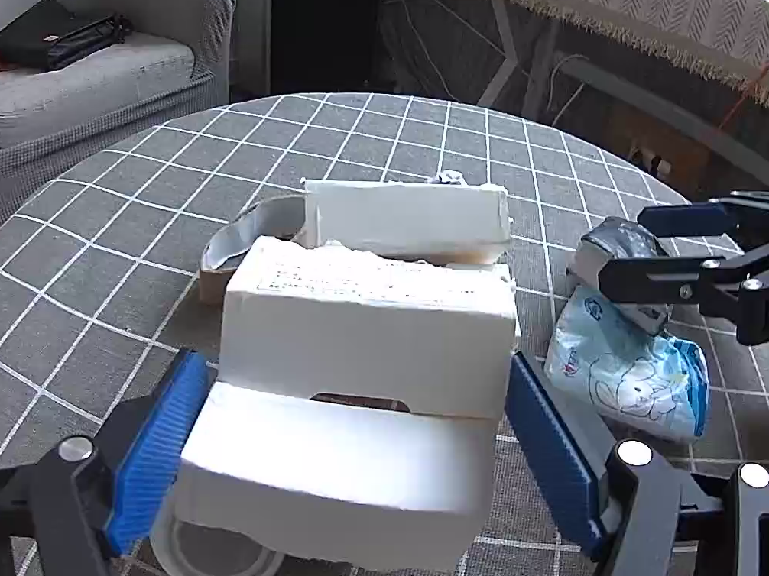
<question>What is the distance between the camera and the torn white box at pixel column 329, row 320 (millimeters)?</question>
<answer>About 115 mm.</answer>
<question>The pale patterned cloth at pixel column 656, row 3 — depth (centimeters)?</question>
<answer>I'd estimate 58.6 cm.</answer>
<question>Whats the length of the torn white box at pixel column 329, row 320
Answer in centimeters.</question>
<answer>About 7.4 cm.</answer>
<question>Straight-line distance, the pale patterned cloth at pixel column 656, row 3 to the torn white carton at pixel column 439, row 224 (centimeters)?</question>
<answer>It comes to 73.2 cm.</answer>
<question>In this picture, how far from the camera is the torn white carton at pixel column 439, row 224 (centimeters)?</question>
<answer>16.1 cm.</answer>
